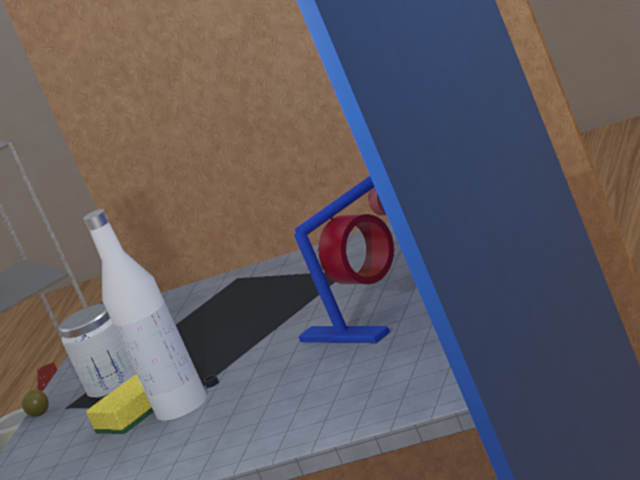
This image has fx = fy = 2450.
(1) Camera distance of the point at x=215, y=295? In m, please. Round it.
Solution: 3.8 m.
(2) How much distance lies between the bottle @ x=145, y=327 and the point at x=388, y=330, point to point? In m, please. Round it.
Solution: 0.3 m.
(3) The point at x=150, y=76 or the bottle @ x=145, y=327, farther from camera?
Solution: The point at x=150, y=76.
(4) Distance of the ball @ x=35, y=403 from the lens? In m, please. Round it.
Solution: 3.6 m.
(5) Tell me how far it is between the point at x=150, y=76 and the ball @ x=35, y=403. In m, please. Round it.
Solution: 0.7 m.
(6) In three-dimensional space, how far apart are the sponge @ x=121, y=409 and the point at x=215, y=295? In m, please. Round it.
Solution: 0.5 m.
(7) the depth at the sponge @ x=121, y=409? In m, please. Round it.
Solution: 3.4 m.
